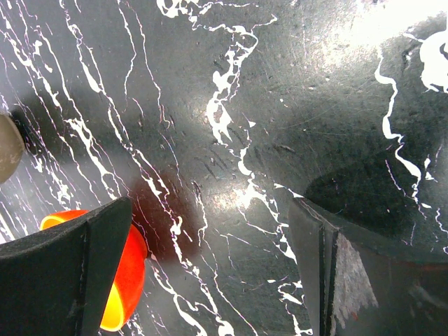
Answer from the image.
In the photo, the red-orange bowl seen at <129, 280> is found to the left of the gripper.
